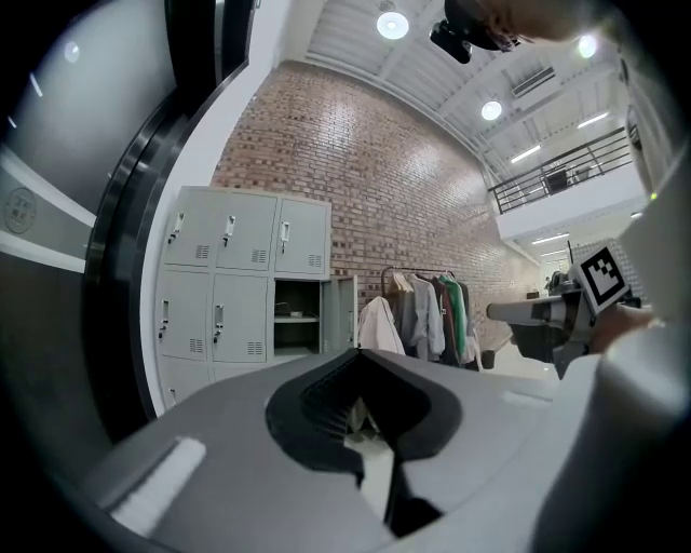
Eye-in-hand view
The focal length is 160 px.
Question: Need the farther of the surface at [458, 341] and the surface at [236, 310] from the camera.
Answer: The surface at [458, 341]

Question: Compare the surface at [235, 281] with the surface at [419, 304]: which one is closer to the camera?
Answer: The surface at [235, 281]

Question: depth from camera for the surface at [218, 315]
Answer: 60.8 cm

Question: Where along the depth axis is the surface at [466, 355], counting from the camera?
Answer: 121.3 cm

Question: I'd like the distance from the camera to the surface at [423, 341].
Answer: 111.0 cm

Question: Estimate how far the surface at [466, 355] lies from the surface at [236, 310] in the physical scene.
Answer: 180.3 cm

